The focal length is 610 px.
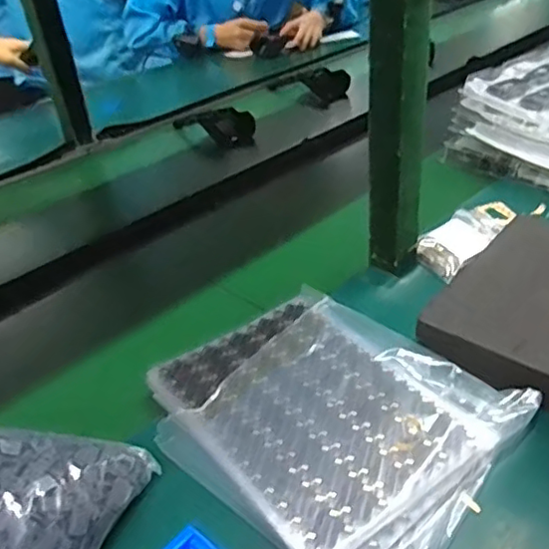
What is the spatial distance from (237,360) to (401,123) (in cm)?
28.1

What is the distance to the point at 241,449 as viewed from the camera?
1.616 feet

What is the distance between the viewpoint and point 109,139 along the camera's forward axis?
3.827ft

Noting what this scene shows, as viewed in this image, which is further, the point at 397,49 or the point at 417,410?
the point at 397,49

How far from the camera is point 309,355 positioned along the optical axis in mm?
582

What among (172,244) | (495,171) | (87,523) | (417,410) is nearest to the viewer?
(87,523)

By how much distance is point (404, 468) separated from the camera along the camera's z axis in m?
0.463

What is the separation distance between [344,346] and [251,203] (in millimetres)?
380

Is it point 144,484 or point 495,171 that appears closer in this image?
point 144,484

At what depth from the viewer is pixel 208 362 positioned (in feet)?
1.909

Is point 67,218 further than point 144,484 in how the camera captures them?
Yes

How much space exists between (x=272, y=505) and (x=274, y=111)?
3.085 feet

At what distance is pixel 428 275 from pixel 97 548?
452 mm

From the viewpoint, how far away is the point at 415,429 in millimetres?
488

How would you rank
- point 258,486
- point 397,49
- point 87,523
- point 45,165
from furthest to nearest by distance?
point 45,165 > point 397,49 > point 258,486 > point 87,523

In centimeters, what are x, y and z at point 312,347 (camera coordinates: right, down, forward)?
(3.8, 7.3, 59.0)

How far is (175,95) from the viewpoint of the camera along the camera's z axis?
1.717m

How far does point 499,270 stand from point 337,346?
0.201 metres

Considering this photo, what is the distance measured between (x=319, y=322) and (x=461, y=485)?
223 millimetres

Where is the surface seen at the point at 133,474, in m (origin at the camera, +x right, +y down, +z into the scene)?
(-0.109, 0.156, 0.466)

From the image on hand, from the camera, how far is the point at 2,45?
1302 millimetres

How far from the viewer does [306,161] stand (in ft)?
3.335

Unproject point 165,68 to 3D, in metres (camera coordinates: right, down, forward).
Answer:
(-0.287, -0.548, 1.713)
